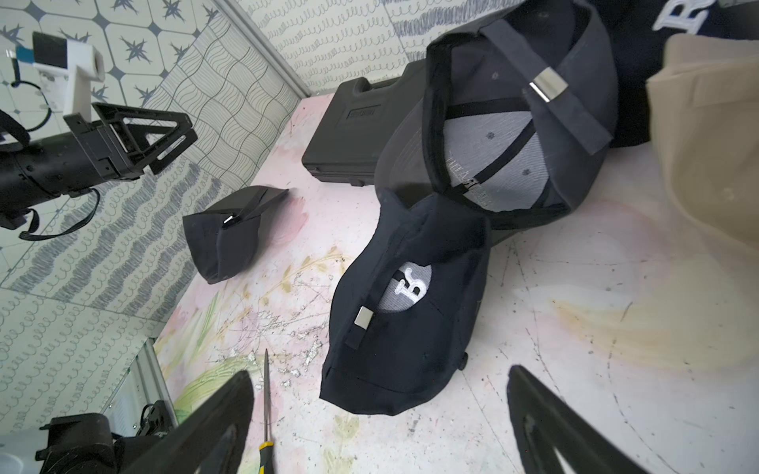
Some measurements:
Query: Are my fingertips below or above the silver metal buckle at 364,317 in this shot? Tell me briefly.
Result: The fingertips appear below the silver metal buckle at 364,317 in the shot.
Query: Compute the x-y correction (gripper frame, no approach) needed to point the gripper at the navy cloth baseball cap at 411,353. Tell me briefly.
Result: The gripper should go 0.036m to the right and 0.150m down.
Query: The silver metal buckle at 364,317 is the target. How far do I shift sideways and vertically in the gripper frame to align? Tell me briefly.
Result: Go 0.015m to the left and 0.129m down.
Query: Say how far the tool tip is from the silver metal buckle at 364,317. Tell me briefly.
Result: The silver metal buckle at 364,317 is 0.213m away.
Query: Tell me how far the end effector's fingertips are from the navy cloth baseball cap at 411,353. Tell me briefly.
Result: The gap is 0.208m.
